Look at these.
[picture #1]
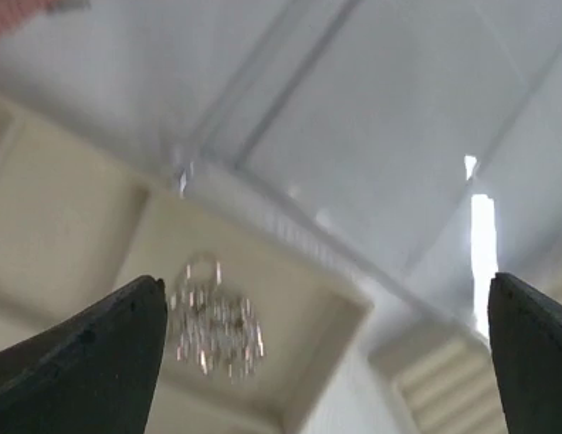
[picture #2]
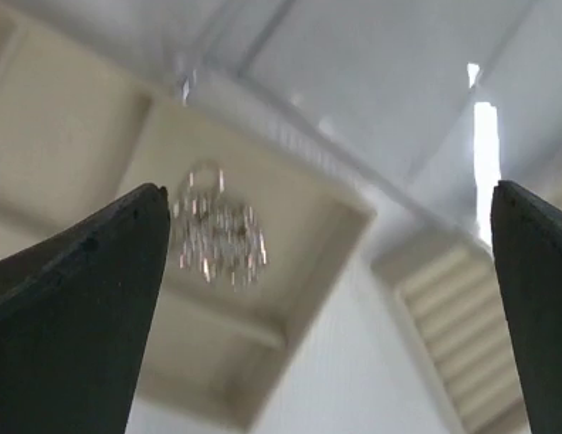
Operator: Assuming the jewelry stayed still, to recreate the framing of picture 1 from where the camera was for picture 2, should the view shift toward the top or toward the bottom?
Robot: toward the top
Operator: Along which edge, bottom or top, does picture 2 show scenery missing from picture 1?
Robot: bottom
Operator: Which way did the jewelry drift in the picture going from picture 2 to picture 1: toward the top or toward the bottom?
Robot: toward the bottom
